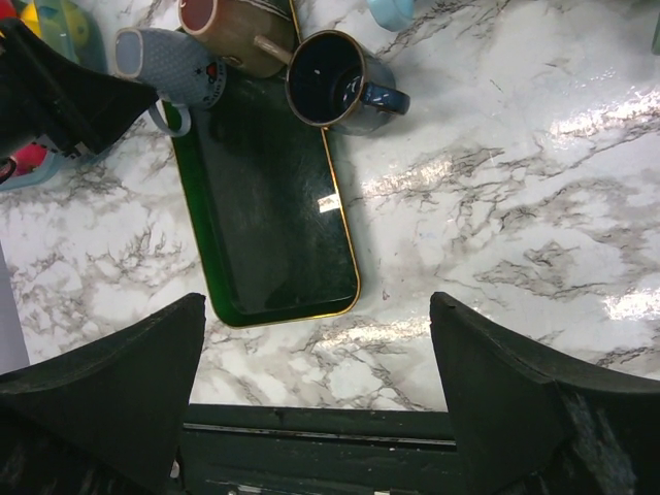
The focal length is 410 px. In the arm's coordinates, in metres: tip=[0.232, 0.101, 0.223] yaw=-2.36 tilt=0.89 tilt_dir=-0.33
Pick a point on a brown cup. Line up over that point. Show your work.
Brown cup: at (228, 26)
Going straight down, the gripper lands at: (451, 249)
Offset right in the picture ~ -0.152 m
Offset up in the picture ~ 0.178 m
Picture right, in the arm's axes = (cos(yaw), sin(yaw)) = (cos(-2.36), sin(-2.36)) = (-0.710, -0.704)
Picture up, in the arm's axes = (-sin(yaw), cos(yaw)) = (0.704, -0.710)
Move = offset right * picture right + offset up * picture up = -0.152 * (-0.710, -0.704) + 0.178 * (0.704, -0.710) = (0.233, -0.019) m
New position = tip + move = (0.232, 0.101) + (0.233, -0.019) = (0.465, 0.082) m
Length of the move = sqrt(0.233**2 + (-0.019)**2) = 0.234 m
Already lined up (within 0.02 m)? 0.234 >= 0.02, so no
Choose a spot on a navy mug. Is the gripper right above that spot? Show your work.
Navy mug: at (342, 90)
Going straight down, the gripper lands at: (451, 249)
Offset right in the picture ~ -0.085 m
Offset up in the picture ~ 0.134 m
Picture right, in the arm's axes = (cos(yaw), sin(yaw)) = (cos(-2.36), sin(-2.36)) = (-0.710, -0.704)
Picture up, in the arm's axes = (-sin(yaw), cos(yaw)) = (0.704, -0.710)
Move = offset right * picture right + offset up * picture up = -0.085 * (-0.710, -0.704) + 0.134 * (0.704, -0.710) = (0.155, -0.035) m
New position = tip + move = (0.232, 0.101) + (0.155, -0.035) = (0.387, 0.066) m
Length of the move = sqrt(0.155**2 + (-0.035)**2) = 0.159 m
Lined up (within 0.02 m)? 0.159 >= 0.02, so no
